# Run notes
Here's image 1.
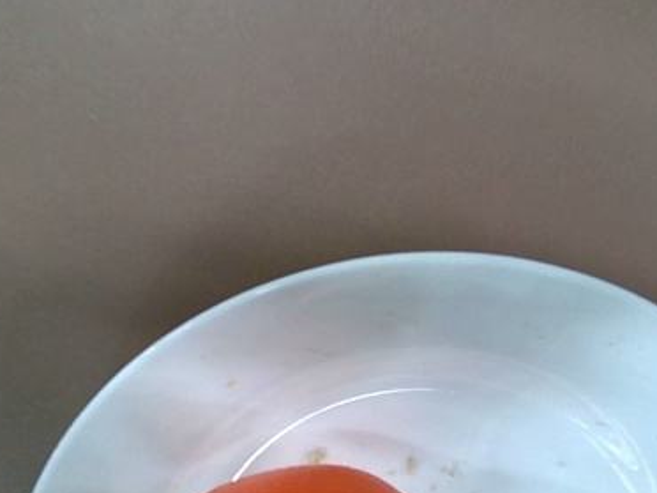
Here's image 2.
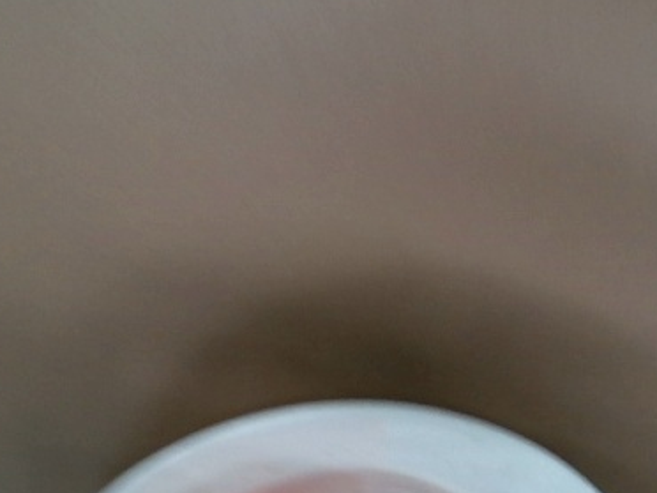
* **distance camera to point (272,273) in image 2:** 234 millimeters
